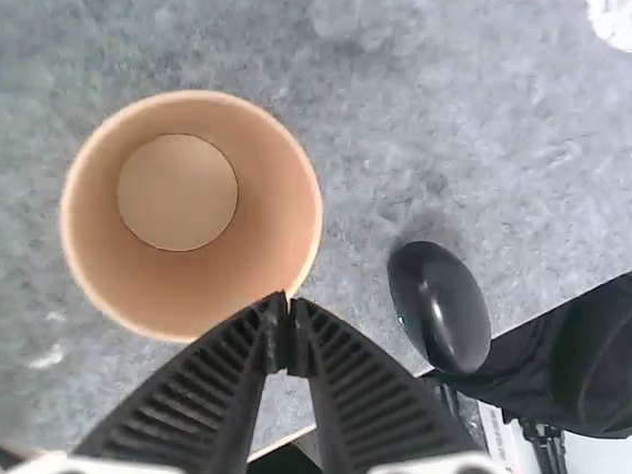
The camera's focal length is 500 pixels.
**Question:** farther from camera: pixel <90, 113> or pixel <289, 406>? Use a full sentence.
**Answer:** Measured from the camera, the farther of pixel <90, 113> and pixel <289, 406> is pixel <289, 406>.

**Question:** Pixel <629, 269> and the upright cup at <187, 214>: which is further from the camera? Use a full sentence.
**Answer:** Between pixel <629, 269> and the upright cup at <187, 214>, the object deeper in the scene is pixel <629, 269>.

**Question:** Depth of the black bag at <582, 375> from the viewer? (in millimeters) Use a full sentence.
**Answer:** The distance between the lens and the black bag at <582, 375> is 665 mm.

